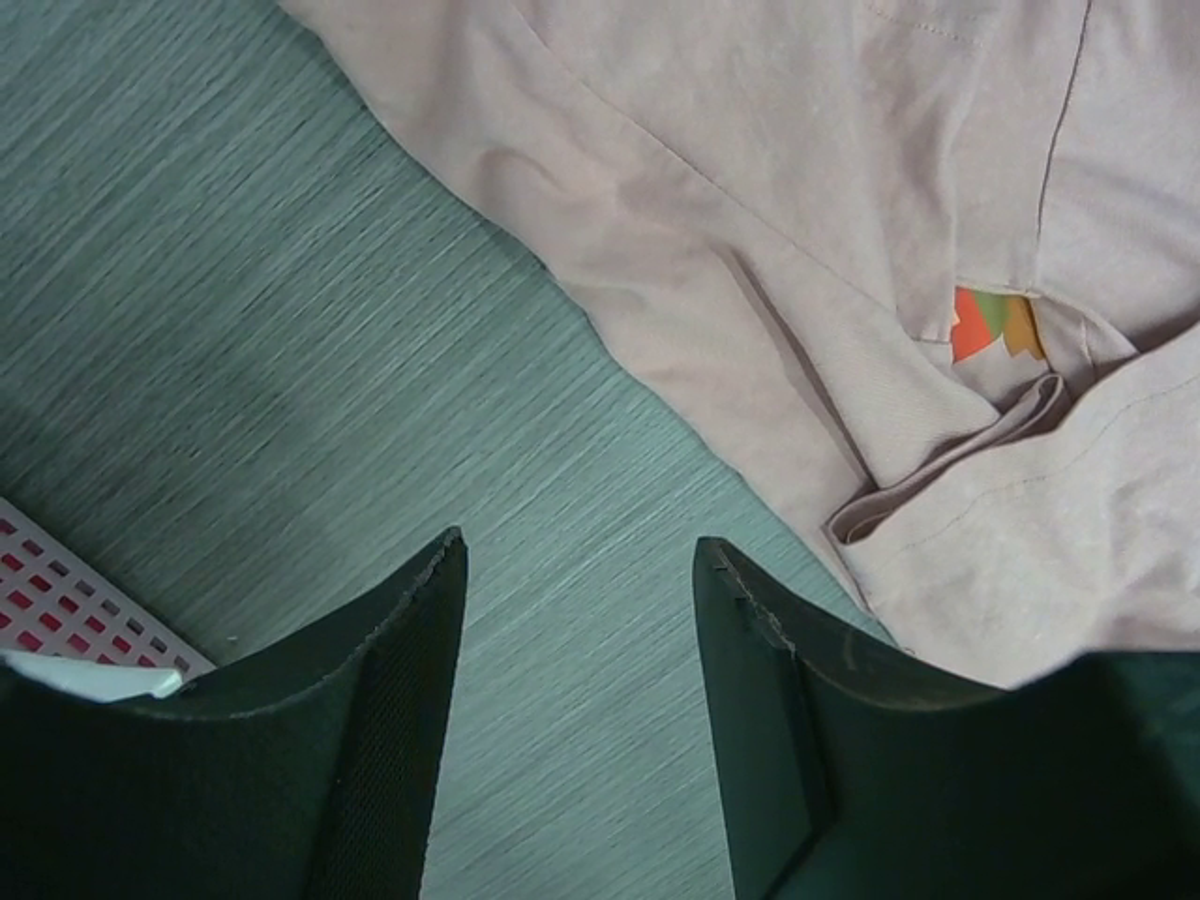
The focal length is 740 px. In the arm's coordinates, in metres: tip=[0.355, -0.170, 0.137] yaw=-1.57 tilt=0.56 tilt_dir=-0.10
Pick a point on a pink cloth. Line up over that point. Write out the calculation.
Pink cloth: at (764, 186)
Where the gripper would land: (564, 398)
Gap right in the image ≈ 0.059 m
Gap up in the image ≈ 0.072 m
Image right, in the arm's axes = (cos(yaw), sin(yaw)) = (cos(-1.57), sin(-1.57)) = (0.001, -1.000)
Image up, in the arm's axes = (-sin(yaw), cos(yaw)) = (1.000, 0.001)
Move = gap right × image right + gap up × image up = 0.059 × (0.001, -1.000) + 0.072 × (1.000, 0.001) = (0.072, -0.059) m
Goal = tip + move = (0.355, -0.170) + (0.072, -0.059) = (0.427, -0.229) m
Distance to move = √(0.072² + (-0.059)²) = 0.093 m
Lined up before the move (within 0.02 m)? 0.093 ≥ 0.02, so no
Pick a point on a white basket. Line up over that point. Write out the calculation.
White basket: at (60, 610)
Where the gripper would land: (564, 398)
Gap right in the image ≈ -0.162 m
Gap up in the image ≈ -0.058 m
Image right, in the arm's axes = (cos(yaw), sin(yaw)) = (cos(-1.57), sin(-1.57)) = (0.001, -1.000)
Image up, in the arm's axes = (-sin(yaw), cos(yaw)) = (1.000, 0.001)
Move = gap right × image right + gap up × image up = -0.162 × (0.001, -1.000) + (-0.058) × (1.000, 0.001) = (-0.058, 0.162) m
Goal = tip + move = (0.355, -0.170) + (-0.058, 0.162) = (0.297, -0.008) m
Distance to move = √((-0.058)² + 0.162²) = 0.172 m
Lined up before the move (within 0.02 m)? 0.172 ≥ 0.02, so no
